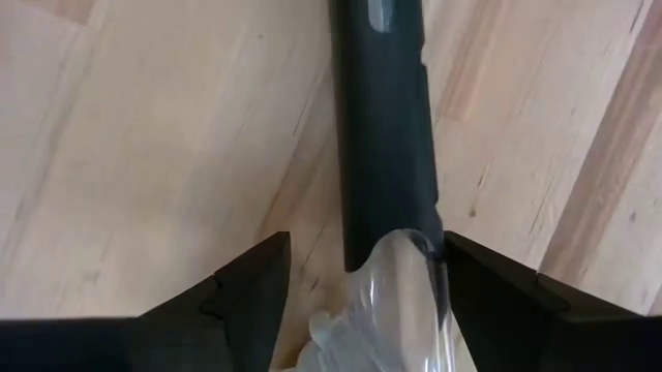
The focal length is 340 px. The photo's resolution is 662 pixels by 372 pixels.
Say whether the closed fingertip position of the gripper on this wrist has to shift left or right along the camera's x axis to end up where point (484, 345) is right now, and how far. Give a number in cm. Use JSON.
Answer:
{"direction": "right", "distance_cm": 2.4}

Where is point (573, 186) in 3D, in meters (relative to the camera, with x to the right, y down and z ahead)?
(0.084, 0.001, 0.118)

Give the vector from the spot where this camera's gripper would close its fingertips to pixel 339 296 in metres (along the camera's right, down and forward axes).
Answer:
(-0.010, 0.020, 0.008)

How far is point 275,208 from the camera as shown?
0.381 feet

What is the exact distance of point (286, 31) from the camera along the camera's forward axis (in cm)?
11.5

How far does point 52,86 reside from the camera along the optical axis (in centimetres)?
11.4

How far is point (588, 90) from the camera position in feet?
0.383

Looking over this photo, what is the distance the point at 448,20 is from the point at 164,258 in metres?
0.129

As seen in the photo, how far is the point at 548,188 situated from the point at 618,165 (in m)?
0.026

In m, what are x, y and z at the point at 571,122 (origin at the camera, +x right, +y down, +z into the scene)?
(0.082, -0.022, 0.117)

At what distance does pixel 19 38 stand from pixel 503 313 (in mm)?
169

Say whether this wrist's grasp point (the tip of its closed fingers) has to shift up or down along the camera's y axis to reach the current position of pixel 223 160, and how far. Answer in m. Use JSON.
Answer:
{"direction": "up", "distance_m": 0.027}

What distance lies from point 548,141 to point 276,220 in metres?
0.099

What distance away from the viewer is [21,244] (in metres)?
0.115

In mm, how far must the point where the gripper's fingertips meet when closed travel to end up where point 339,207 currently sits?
16

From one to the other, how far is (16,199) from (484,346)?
15.4 centimetres

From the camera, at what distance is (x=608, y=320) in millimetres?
48

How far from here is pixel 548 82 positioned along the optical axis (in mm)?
116

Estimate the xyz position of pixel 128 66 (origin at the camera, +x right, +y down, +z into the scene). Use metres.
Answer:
(-0.072, -0.041, 0.114)

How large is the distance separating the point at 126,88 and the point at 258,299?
90 millimetres

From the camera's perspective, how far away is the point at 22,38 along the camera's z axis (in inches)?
4.46

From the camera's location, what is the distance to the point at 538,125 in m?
0.117
